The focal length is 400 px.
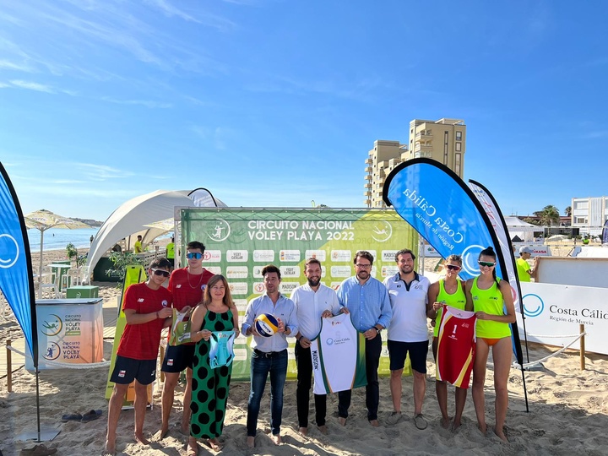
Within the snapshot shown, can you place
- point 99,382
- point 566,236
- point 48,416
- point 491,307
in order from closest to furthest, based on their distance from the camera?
point 491,307
point 48,416
point 99,382
point 566,236

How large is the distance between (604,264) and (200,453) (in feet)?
29.5

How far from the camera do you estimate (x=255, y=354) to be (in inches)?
140

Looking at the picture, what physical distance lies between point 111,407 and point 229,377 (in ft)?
3.37

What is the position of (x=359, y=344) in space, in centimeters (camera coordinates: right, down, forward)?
(54, 114, 393)

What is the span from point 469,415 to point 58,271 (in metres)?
10.7

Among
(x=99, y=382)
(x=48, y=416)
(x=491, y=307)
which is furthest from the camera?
(x=99, y=382)

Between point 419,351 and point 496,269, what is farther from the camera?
point 496,269

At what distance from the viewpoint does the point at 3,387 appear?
5055 millimetres

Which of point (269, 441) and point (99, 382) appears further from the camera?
point (99, 382)

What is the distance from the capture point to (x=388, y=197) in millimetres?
5043

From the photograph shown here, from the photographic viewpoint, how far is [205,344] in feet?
11.2

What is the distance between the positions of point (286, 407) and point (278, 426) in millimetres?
819

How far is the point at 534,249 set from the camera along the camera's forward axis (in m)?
22.2

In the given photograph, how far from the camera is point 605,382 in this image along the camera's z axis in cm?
524

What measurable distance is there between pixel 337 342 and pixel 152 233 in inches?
740

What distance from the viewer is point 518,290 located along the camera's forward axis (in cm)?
481

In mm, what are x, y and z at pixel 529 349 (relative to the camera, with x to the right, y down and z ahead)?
(3787, 2039, 6789)

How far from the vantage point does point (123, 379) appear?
340 cm

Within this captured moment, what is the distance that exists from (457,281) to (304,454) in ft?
6.70

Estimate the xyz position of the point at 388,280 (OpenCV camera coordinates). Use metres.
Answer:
(0.86, 0.53, 4.07)

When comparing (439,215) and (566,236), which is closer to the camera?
(439,215)

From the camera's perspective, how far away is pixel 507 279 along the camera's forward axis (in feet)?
14.4
